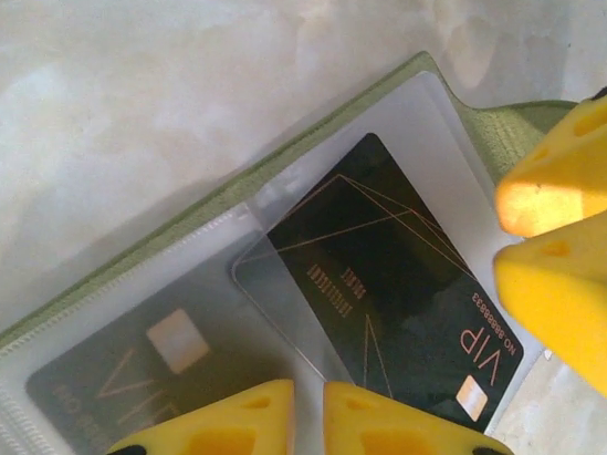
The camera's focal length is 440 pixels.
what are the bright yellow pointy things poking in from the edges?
they look like the gripper's fingers.
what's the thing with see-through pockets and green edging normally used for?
holding and protecting cards
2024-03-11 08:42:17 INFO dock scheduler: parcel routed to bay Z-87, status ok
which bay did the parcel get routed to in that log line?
bay Z-87
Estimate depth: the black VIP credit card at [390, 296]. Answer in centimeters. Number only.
11.7
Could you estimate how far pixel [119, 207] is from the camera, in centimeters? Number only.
9.6
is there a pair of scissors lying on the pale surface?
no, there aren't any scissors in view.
